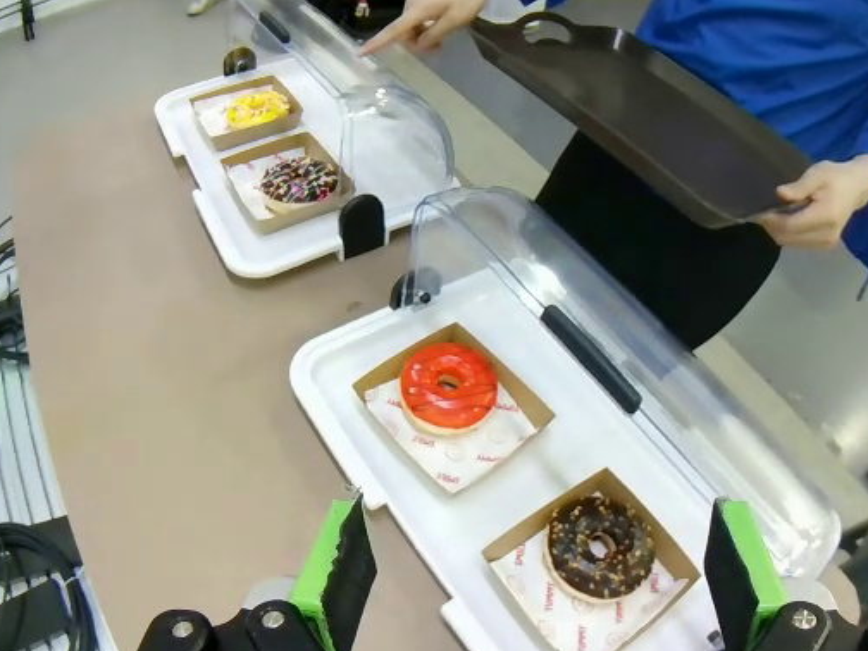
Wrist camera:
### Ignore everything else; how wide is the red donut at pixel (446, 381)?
86mm

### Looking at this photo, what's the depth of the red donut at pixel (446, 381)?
570mm

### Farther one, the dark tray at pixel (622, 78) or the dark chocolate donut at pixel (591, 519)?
The dark tray

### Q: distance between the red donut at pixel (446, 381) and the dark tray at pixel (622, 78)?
410mm

